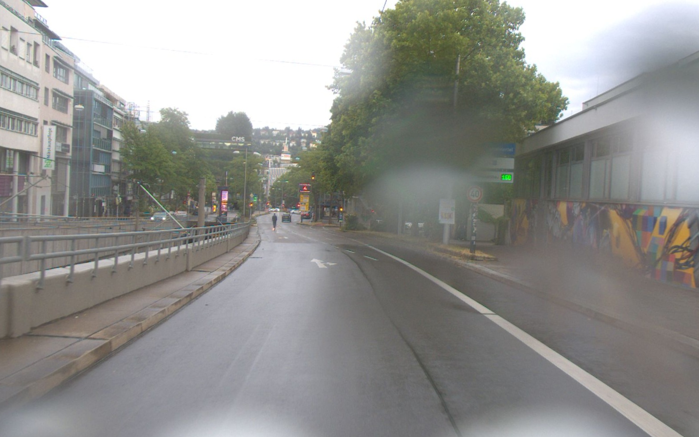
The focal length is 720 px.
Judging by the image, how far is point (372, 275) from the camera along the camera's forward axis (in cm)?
1942

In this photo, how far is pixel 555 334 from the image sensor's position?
963 cm

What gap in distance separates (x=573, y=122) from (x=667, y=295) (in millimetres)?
17379

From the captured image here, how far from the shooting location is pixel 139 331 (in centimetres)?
896

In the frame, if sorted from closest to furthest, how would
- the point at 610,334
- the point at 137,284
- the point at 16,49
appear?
the point at 610,334
the point at 137,284
the point at 16,49

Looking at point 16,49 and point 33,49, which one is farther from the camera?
point 33,49

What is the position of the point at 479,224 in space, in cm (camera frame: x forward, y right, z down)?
(6730, 1227, 49)

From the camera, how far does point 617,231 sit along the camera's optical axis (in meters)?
24.3

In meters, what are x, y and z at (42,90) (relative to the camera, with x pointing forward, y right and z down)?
(67.37, -28.59, -11.39)

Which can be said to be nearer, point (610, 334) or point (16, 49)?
point (610, 334)

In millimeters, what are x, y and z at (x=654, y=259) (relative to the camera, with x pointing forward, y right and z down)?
(20760, 8908, 1136)

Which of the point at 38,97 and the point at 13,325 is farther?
the point at 38,97

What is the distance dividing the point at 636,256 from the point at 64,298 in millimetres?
18123

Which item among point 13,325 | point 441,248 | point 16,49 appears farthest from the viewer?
point 16,49

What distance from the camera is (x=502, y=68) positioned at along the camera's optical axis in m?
33.6

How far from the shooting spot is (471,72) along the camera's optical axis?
3447 centimetres

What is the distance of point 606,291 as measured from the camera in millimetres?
15009

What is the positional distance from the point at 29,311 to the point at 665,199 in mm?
18062

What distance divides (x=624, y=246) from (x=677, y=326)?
14.3 meters

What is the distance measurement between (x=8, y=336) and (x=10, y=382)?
1915 mm

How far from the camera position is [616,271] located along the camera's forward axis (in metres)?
21.7

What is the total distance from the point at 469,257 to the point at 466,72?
12.8 meters

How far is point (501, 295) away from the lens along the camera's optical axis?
587 inches
